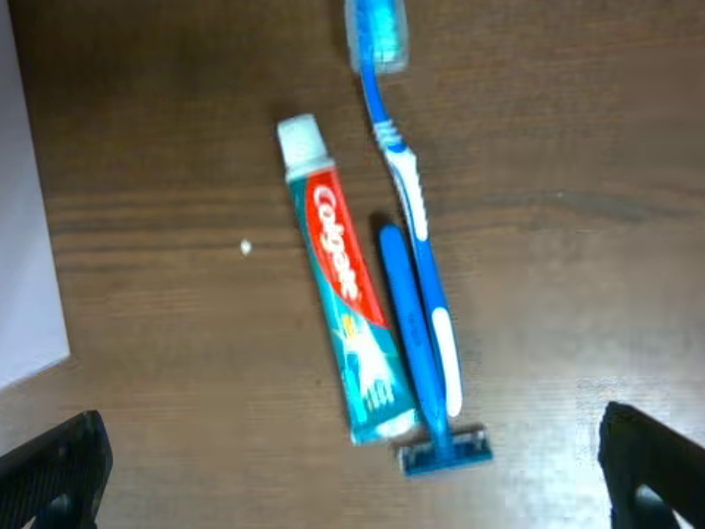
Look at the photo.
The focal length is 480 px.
which way to nudge the arm for the blue razor seen at (422, 384), left or right
Answer:
right
Work out where to send the fingers, relative to themselves, to reach the toothbrush seen at (407, 193). Answer in cm. No need to be exact. Count right and up and forward as positive.
Answer:
[3, 1, 12]
Is the robot's tool lined up with the toothpaste tube seen at (341, 296), allowing 4 cm of error?
Answer:
Yes.
Still short of the toothpaste tube seen at (341, 296) after the jaws advance 5 cm straight ahead?
Answer:
Yes.
how far ahead of the gripper tips is the blue razor seen at (422, 384) along its axis
Answer in cm. No need to be exact.
Answer:
10
